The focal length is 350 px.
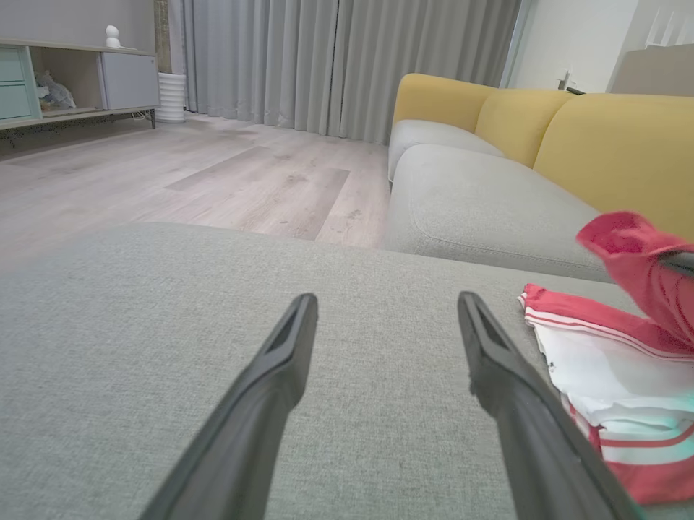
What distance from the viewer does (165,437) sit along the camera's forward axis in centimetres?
18.4

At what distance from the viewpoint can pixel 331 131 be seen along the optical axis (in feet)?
11.823

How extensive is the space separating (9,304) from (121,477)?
0.654ft

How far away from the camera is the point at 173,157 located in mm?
2078

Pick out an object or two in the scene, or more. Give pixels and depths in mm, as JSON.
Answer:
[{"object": "yellow upholstered backrest", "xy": [682, 152], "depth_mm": 709}]

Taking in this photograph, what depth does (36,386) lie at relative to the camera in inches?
8.20

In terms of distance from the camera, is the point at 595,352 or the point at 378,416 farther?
the point at 595,352

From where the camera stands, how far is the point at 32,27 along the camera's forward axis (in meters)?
2.013

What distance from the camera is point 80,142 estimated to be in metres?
2.144

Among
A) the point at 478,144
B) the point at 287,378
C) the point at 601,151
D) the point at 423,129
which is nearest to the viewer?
the point at 287,378

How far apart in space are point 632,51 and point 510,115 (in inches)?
23.81

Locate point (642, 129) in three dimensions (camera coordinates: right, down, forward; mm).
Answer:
(787, -353, 856)

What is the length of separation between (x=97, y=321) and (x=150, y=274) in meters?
0.070

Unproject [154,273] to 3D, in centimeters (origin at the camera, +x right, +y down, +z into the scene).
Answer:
(-16.9, 1.2, 32.8)

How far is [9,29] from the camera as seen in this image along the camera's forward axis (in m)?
1.890

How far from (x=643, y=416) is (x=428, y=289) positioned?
7.60 inches

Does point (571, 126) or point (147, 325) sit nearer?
point (147, 325)

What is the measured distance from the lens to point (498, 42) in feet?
10.067
